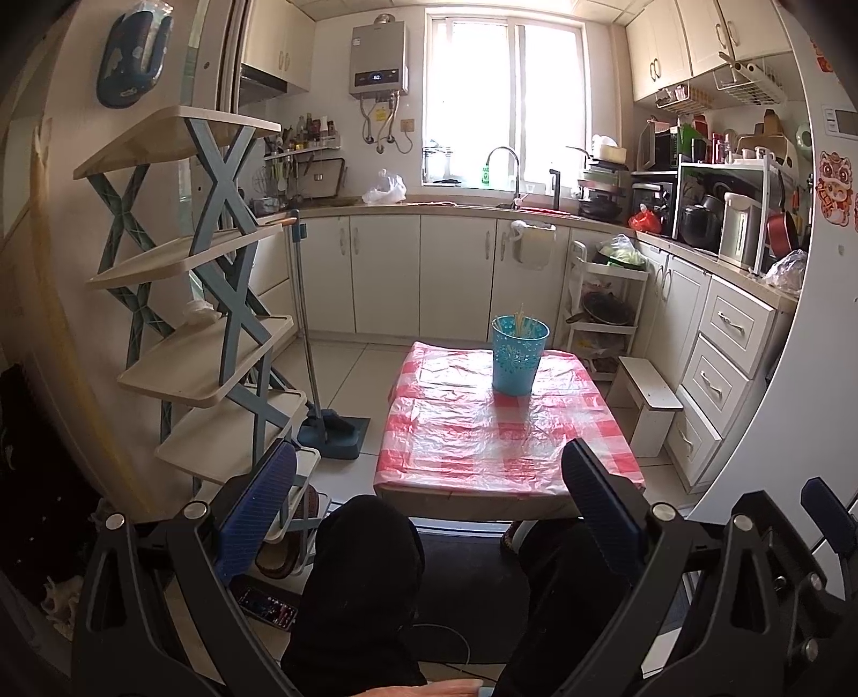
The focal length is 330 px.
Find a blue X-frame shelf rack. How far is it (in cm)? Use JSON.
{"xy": [234, 308], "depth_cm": 36.7}
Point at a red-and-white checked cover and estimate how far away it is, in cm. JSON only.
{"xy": [504, 435], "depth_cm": 62.9}
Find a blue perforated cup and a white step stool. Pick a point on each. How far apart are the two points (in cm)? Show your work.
Blue perforated cup: pixel (518, 356), depth ≈ 69.9 cm
White step stool: pixel (646, 400), depth ≈ 97.8 cm
Difference across the image ≈ 60.8 cm
Depth difference = 97.8 - 69.9 = 27.9 cm
Total distance = √(difference across the image² + depth difference²) = √(60.8² + 27.9²) = 66.9 cm
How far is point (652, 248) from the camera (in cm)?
120.6
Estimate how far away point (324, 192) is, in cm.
185.2
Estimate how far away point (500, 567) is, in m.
0.726
